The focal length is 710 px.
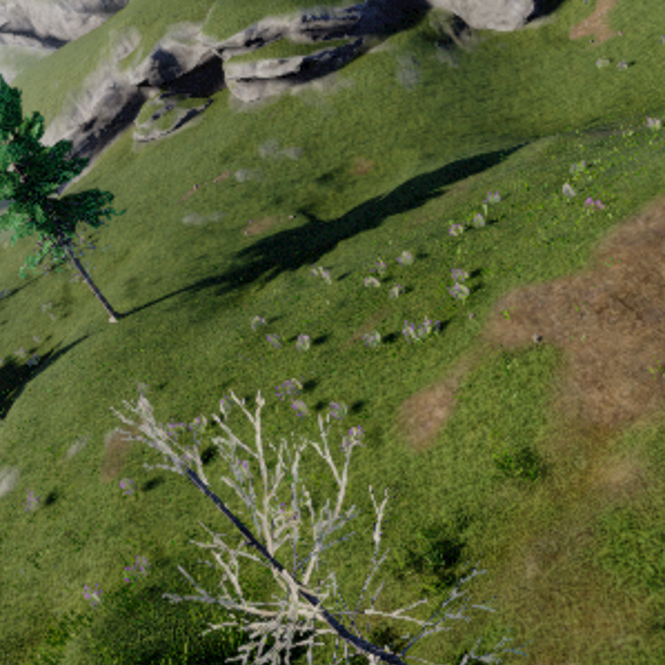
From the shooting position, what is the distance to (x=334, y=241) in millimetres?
32648

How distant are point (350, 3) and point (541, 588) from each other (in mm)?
43575

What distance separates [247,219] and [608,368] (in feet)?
82.5

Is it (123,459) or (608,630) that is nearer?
(608,630)

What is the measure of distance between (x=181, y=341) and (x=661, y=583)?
66.9ft

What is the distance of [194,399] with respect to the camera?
972 inches

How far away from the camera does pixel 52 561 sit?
70.7ft

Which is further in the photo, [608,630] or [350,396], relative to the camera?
[350,396]

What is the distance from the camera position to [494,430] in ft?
55.4

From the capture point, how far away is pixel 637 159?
81.4 ft

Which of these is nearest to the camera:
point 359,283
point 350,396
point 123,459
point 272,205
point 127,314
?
point 350,396

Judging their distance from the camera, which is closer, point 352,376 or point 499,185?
point 352,376

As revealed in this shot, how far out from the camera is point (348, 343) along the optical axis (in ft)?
77.0

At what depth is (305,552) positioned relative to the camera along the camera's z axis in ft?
57.5

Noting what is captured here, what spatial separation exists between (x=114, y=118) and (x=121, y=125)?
39.0 inches

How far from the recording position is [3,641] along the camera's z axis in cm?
2030

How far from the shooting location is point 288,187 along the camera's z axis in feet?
131

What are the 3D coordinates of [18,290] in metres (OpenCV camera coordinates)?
(-19.50, -2.74, 42.94)

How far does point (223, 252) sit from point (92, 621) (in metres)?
21.0

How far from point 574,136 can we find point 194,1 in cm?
3556

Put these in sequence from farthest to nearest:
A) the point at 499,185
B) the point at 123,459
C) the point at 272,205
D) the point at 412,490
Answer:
the point at 272,205, the point at 499,185, the point at 123,459, the point at 412,490

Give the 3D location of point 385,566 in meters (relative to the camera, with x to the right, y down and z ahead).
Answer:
(1.06, 4.81, 15.90)

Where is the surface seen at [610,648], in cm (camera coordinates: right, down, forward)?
(428, 481, 1212)
